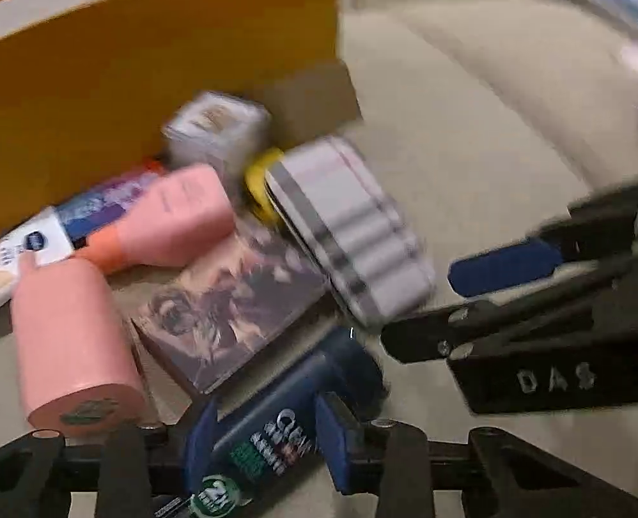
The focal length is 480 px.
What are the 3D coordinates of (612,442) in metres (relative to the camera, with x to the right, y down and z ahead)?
(0.153, 0.089, 0.197)

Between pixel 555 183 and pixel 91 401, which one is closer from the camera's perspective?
pixel 91 401

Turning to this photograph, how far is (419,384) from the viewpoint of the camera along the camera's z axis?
8.53 inches

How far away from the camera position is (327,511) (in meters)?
0.179

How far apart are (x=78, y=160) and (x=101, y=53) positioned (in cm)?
6.7

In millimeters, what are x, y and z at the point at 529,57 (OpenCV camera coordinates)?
(246, -231, 474)

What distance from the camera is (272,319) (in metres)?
0.221

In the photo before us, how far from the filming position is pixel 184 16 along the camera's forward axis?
9.04 inches

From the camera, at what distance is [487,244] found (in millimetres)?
274

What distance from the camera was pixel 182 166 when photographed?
0.269 metres

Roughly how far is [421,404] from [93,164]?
0.224m

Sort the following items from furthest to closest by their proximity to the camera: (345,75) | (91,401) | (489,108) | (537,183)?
(489,108) → (537,183) → (345,75) → (91,401)

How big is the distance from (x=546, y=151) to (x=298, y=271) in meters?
0.244

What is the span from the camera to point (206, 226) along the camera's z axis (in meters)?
0.235

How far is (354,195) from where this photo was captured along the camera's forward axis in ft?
0.817

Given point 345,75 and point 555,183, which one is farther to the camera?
point 555,183

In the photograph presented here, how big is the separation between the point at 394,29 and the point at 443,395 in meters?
0.420

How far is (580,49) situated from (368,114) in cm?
38.5

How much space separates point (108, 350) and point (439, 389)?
0.493ft

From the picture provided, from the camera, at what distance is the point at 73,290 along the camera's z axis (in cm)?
19.3

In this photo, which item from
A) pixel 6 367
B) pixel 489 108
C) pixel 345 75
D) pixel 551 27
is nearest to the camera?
pixel 6 367

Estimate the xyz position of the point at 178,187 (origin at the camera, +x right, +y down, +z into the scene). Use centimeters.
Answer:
(-7.2, -3.8, 23.7)

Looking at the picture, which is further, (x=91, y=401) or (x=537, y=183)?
(x=537, y=183)
